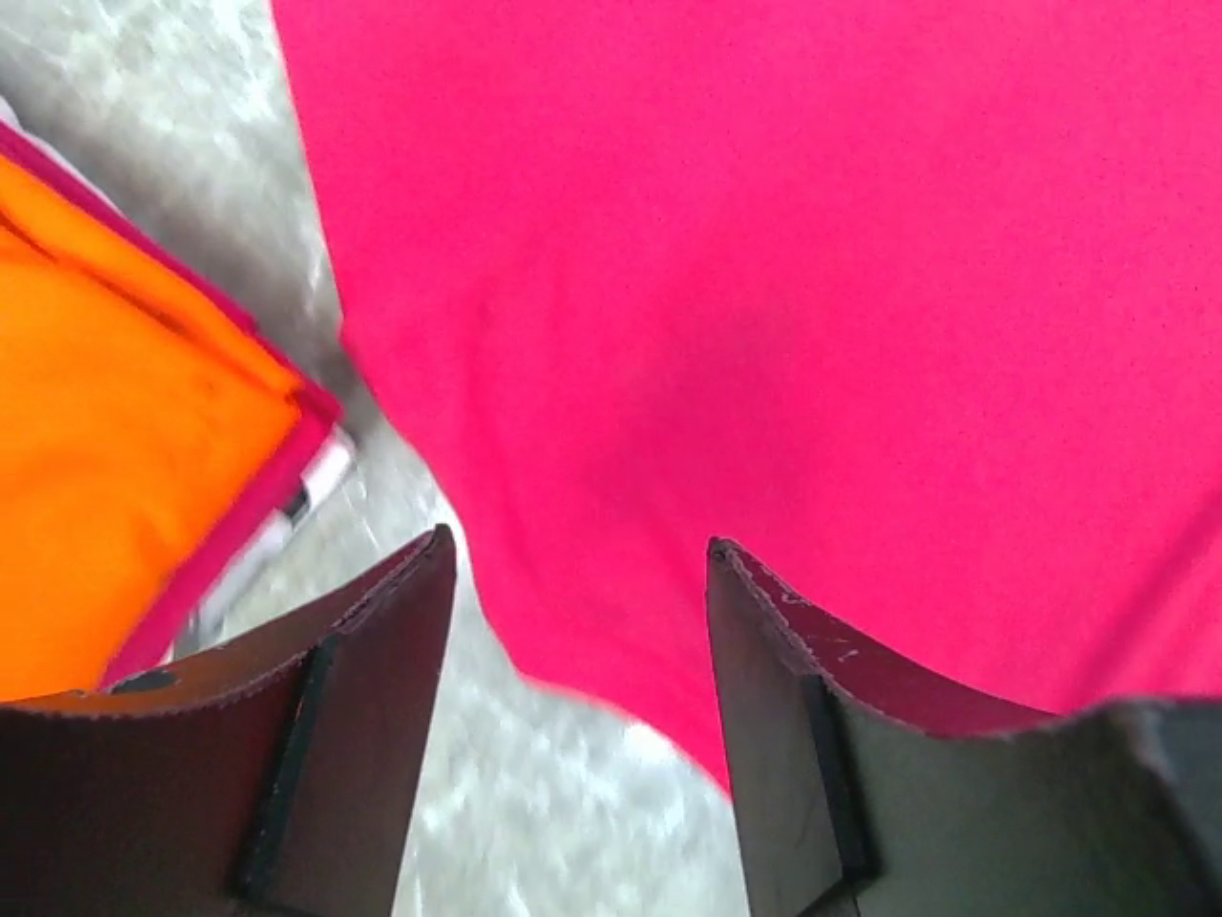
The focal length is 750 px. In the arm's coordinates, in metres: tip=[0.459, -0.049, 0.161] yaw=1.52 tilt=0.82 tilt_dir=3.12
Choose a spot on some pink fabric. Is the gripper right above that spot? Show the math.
Pink fabric: at (837, 285)
Spot straight below the gripper: (608, 485)
Error right in the image: about 0.087 m
Error up in the image: about 0.078 m
Image right, in the arm's axes = (cos(yaw), sin(yaw)) = (cos(1.52), sin(1.52)) = (0.051, 0.999)
Image up, in the arm's axes = (-sin(yaw), cos(yaw)) = (-0.999, 0.051)
Move = error right * image right + error up * image up = 0.087 * (0.051, 0.999) + 0.078 * (-0.999, 0.051) = (-0.073, 0.091) m
Target = tip + move = (0.459, -0.049) + (-0.073, 0.091) = (0.386, 0.042) m
Length of the move = sqrt((-0.073)^2 + 0.091^2) = 0.117 m
Lined up (within 0.02 m)? 0.117 >= 0.02, so no
